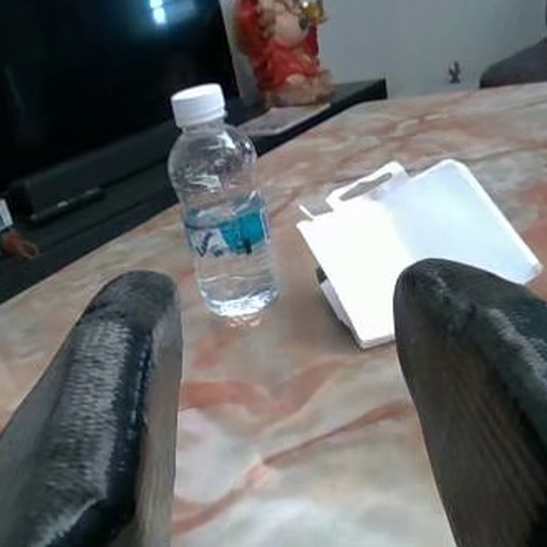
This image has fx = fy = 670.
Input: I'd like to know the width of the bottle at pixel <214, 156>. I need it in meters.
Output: ~0.047 meters
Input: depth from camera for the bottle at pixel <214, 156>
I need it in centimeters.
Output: ~37.9 centimeters
